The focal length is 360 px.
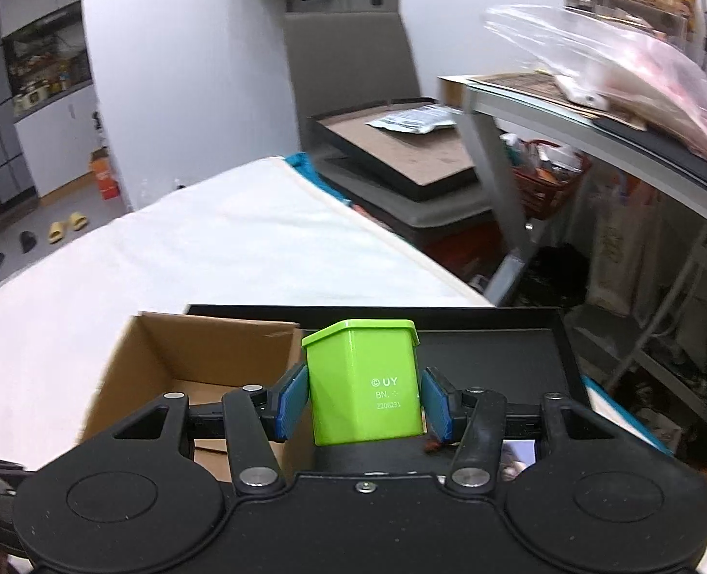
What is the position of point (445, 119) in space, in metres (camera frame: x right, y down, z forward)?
(0.203, -0.378, 0.734)

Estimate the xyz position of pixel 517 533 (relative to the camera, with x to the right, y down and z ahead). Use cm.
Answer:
(2.4, 3.7, 4.0)

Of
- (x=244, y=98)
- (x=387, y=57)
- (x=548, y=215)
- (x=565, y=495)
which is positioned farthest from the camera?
(x=244, y=98)

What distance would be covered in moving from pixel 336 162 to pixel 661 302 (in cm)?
71.0

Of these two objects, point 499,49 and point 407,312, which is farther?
point 499,49

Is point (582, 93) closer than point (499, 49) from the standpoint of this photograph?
Yes

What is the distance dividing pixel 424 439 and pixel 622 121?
33.2 cm

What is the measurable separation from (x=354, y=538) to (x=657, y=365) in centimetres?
69.2

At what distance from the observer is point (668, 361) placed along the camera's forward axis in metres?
0.46

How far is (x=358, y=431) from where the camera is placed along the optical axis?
117mm

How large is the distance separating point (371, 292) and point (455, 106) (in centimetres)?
22.5

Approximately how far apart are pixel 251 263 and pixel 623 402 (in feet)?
2.57

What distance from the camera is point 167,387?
0.952 ft

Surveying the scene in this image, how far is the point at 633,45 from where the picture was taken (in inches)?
7.83

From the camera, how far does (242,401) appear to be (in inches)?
3.51

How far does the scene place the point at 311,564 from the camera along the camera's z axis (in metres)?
0.04

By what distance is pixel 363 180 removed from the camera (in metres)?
0.67

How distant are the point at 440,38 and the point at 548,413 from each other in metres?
0.97

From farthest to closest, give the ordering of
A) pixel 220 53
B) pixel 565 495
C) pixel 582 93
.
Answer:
pixel 220 53 → pixel 582 93 → pixel 565 495

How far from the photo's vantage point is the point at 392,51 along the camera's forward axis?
31.82 inches

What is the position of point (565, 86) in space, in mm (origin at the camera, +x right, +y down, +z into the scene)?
(224, -216, 294)

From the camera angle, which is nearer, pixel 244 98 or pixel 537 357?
pixel 537 357

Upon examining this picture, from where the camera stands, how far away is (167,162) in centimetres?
132.7
